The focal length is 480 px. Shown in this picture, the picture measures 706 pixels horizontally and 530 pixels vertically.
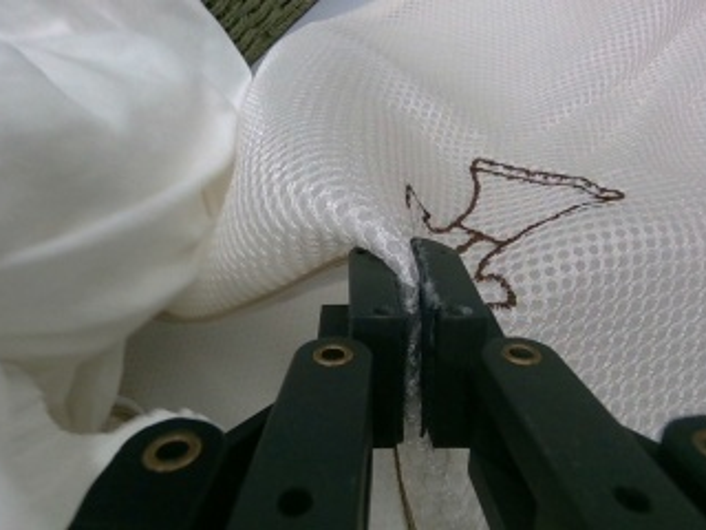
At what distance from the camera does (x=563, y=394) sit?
6.2 cm

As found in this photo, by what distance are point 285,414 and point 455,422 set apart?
0.110ft

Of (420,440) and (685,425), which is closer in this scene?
(685,425)

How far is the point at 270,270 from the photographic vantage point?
0.494ft

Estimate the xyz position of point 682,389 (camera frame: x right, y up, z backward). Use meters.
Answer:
(0.084, -0.032, -0.118)

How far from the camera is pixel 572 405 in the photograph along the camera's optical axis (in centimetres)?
6.0

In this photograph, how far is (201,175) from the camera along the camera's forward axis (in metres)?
0.171

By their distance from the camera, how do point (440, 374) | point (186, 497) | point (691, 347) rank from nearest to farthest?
point (186, 497)
point (440, 374)
point (691, 347)

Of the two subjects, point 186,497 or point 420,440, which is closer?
point 186,497

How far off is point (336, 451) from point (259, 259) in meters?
0.103

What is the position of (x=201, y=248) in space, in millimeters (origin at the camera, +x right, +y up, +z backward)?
(-55, 6, -177)

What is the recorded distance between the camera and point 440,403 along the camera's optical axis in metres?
0.079

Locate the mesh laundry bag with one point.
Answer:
[612,221]

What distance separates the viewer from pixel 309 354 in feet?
0.238

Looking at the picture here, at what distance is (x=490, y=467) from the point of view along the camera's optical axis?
73 millimetres

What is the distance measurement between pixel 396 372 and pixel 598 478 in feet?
0.116

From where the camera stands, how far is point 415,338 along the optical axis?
0.283ft

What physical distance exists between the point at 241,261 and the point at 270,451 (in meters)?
0.109
